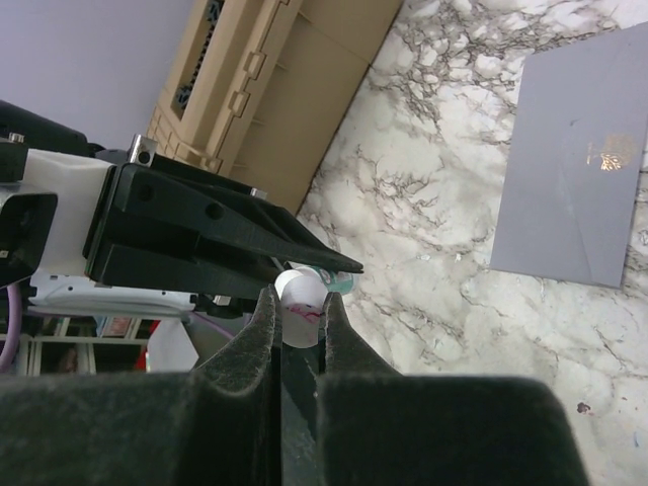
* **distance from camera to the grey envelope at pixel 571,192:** 34.5 centimeters
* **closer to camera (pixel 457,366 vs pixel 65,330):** pixel 457,366
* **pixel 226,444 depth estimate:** 5.4 centimeters
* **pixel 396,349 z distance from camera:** 46.3 centimeters
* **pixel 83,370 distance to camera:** 248.6 centimeters
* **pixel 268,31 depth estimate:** 45.9 centimeters
